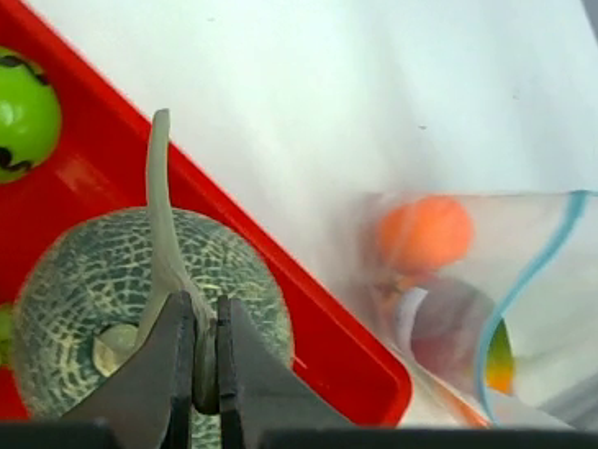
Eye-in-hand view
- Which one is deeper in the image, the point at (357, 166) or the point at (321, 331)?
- The point at (357, 166), by depth.
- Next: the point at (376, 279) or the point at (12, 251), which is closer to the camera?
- Looks like the point at (12, 251).
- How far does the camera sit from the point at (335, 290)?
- The camera is 53.4 centimeters from the point at (335, 290).
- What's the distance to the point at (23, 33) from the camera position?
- Close to 36.9 centimeters.
